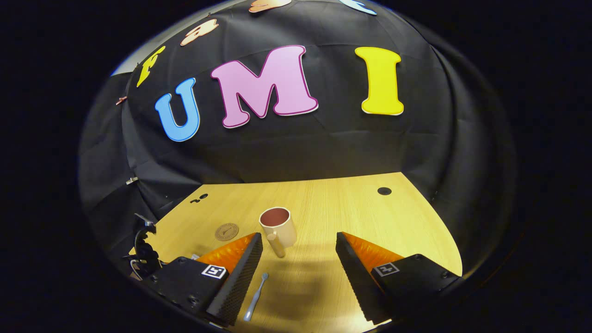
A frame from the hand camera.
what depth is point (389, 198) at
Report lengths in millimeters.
About 412 mm from the camera.
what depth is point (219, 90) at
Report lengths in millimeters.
About 429 mm from the camera.
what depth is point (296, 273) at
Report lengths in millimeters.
About 250 mm from the camera.
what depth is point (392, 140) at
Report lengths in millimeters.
About 490 mm from the camera.
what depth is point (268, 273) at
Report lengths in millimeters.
About 257 mm from the camera.
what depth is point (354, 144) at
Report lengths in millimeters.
About 527 mm from the camera.
